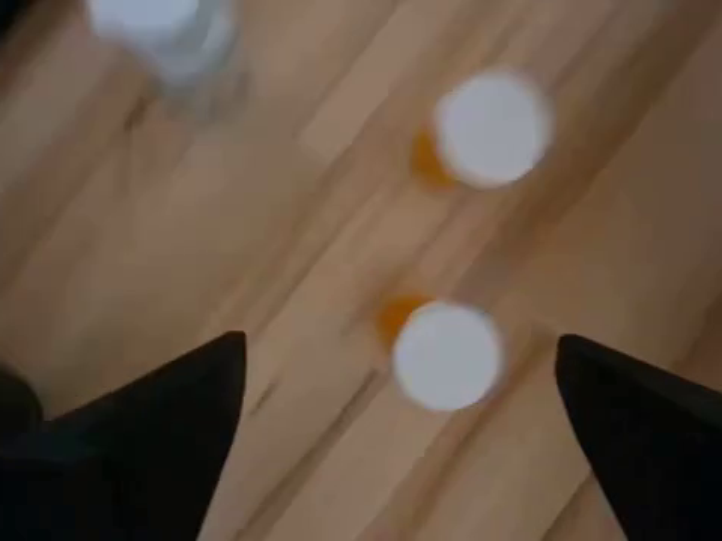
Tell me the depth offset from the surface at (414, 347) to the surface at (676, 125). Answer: Approximately 3 inches
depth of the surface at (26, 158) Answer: Approximately 9 inches
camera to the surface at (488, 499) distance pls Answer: Approximately 11 inches
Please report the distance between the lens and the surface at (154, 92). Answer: Approximately 9 inches
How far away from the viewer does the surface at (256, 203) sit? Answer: Approximately 10 inches
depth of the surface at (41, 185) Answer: Approximately 9 inches
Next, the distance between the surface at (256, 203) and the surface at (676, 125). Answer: Approximately 9 inches
